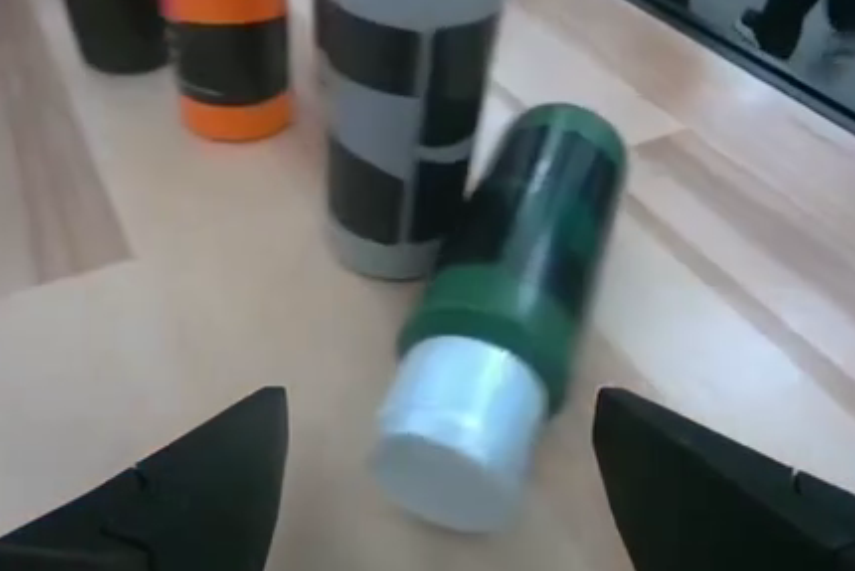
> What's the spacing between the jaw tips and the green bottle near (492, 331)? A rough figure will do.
Roughly 15 mm.
